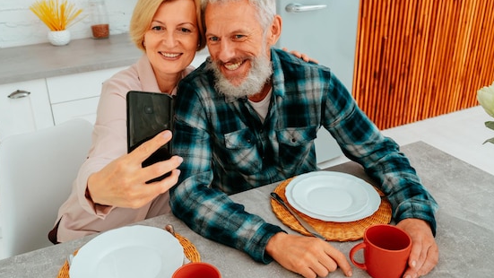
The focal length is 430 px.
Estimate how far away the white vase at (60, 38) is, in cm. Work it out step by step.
Endpoints: (47, 37), (70, 37)
Actual span ≈ 13.8 cm
Apparent span = 70 - 47 = 23 px
Depth = focal length * actual span / apparent span = 430 * 13.8 / 23 = 258.0 cm
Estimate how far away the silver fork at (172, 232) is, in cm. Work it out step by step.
Endpoints: (166, 224), (188, 262)
Actual span ≈ 10.6 cm
Apparent span = sqrt((188 - 166)^2 + (262 - 224)^2) = 44 px
Depth = focal length * actual span / apparent span = 430 * 10.6 / 44 = 103.6 cm
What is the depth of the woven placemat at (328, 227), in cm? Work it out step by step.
Endpoints: (270, 205), (391, 217)
Actual span ≈ 29.7 cm
Apparent span = sqrt((391 - 270)^2 + (217 - 205)^2) = 122 px
Depth = focal length * actual span / apparent span = 430 * 29.7 / 122 = 104.7 cm
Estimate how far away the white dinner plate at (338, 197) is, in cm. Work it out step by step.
Endpoints: (285, 193), (381, 200)
Actual span ≈ 25.6 cm
Apparent span = sqrt((381 - 285)^2 + (200 - 193)^2) = 96 px
Depth = focal length * actual span / apparent span = 430 * 25.6 / 96 = 114.7 cm
